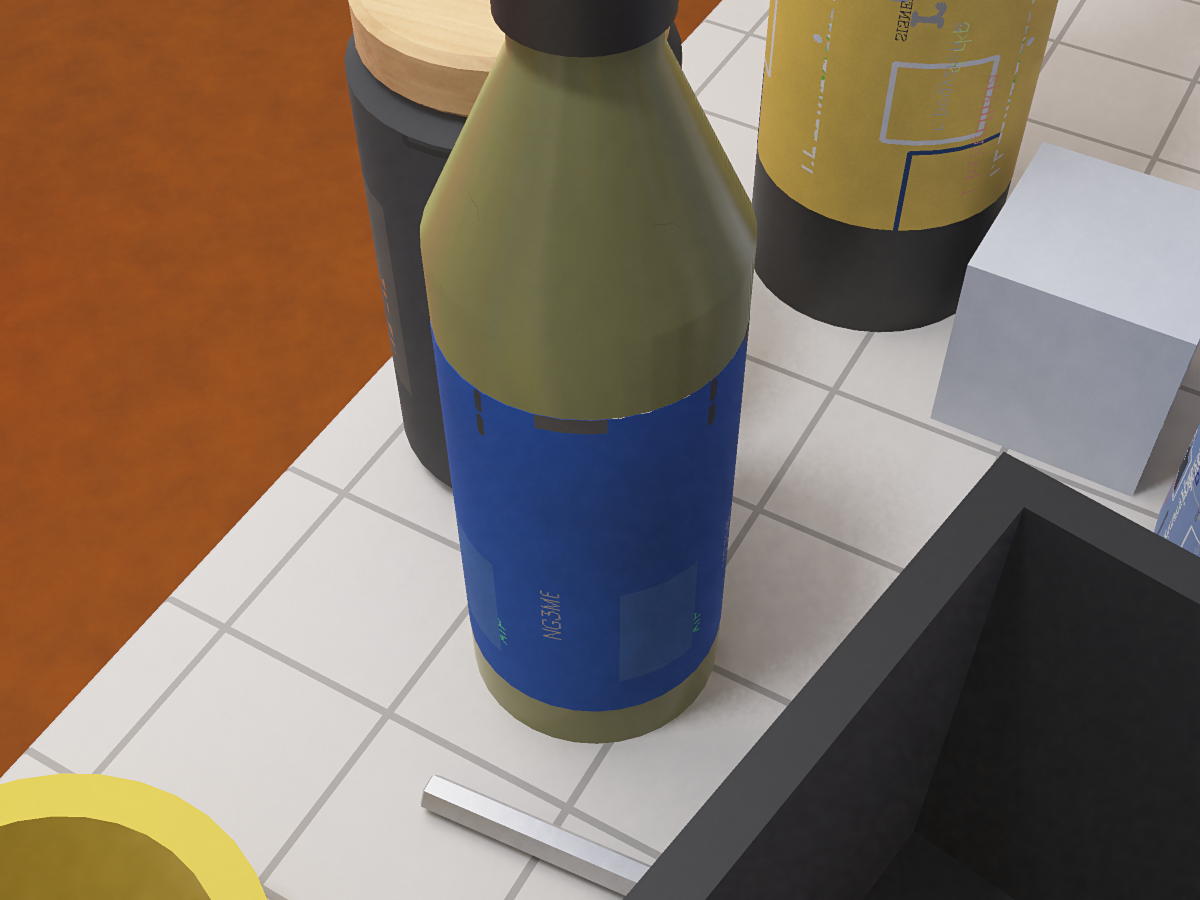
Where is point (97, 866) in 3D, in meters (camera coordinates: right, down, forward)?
(-0.104, 0.086, 0.301)

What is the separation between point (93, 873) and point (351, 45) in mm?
186

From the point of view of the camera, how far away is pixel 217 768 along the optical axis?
1.130 ft

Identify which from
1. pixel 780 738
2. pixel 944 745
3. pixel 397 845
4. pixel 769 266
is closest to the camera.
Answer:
pixel 780 738

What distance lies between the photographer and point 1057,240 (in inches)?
14.84

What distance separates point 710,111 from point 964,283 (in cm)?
16.5

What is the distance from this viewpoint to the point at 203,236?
71.05 inches

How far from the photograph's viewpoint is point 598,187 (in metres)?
0.235

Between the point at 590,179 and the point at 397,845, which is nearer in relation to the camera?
the point at 590,179

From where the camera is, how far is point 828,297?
433 mm

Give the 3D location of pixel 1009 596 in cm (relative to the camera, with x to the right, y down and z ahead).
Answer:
(7.2, 2.6, 25.6)

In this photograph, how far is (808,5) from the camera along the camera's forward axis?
1.221 feet

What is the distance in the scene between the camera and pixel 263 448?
1.576 metres

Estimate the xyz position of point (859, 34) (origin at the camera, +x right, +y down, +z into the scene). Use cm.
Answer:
(6.5, -10.5, 36.6)

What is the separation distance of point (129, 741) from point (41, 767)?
21 mm

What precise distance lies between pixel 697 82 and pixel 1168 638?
33.4cm

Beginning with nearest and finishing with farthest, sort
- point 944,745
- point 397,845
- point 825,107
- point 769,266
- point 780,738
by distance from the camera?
point 780,738 → point 944,745 → point 397,845 → point 825,107 → point 769,266

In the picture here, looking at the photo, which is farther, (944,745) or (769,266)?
(769,266)

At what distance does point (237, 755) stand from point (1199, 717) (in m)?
0.215

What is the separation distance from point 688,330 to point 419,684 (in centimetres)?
14.6

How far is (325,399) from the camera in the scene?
1.622 metres

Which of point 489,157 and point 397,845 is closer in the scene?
point 489,157

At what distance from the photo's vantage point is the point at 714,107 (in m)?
0.513
